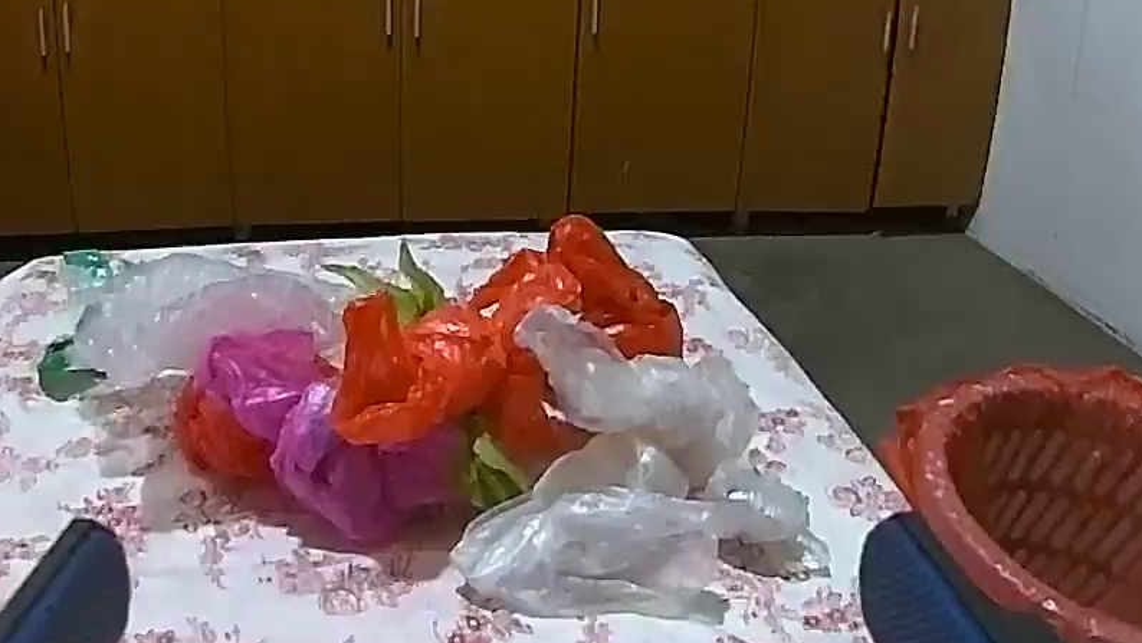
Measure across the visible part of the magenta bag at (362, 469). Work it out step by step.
Physical size ≈ 8.2 cm
Edge pixels: (277, 437), (452, 504)
Size in the image = sqrt((452 - 277)^2 + (504 - 437)^2) = 187 px
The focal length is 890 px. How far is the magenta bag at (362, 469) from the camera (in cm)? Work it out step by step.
Depth = focal length * physical size / size in the image = 890 * 8.2 / 187 = 39.0 cm
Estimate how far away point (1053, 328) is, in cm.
171.6
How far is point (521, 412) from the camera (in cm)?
41.9
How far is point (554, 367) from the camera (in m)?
0.357
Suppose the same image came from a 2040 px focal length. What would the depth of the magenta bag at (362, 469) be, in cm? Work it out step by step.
Depth = focal length * physical size / size in the image = 2040 * 8.2 / 187 = 89.5 cm
